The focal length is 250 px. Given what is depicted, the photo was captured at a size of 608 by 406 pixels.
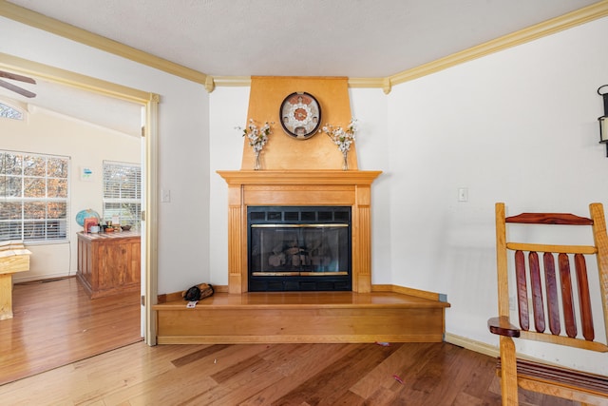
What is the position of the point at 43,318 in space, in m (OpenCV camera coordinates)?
(-2.76, 1.22, 2.67)

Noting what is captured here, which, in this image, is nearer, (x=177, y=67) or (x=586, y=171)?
(x=586, y=171)

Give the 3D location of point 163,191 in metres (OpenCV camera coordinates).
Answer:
(-1.26, -0.10, 2.27)

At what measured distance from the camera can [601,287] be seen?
1.24m

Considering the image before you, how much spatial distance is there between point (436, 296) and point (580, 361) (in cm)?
91

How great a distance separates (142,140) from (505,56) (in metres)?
3.09

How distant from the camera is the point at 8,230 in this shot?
13.0 feet

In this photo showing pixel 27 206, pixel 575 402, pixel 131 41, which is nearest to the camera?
pixel 575 402

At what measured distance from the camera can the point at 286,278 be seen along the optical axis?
2.53 m

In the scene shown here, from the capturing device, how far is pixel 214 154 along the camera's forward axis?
2572mm

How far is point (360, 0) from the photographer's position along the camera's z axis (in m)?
1.61

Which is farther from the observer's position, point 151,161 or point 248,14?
point 151,161

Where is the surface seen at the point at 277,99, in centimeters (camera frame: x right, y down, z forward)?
(-26, -105, 255)

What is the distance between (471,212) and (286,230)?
1.68m

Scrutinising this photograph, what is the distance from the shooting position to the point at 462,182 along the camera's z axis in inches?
86.0

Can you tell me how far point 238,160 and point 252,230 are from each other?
73cm

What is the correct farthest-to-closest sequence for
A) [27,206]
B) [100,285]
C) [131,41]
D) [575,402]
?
[27,206] → [100,285] → [131,41] → [575,402]

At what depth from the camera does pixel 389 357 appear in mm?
1970

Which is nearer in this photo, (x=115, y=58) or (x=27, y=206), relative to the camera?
(x=115, y=58)

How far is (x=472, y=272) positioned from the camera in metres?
2.11

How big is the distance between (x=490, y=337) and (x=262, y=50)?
2.99 metres

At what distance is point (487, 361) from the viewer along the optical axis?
6.26 feet

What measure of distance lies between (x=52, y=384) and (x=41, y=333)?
3.38 ft
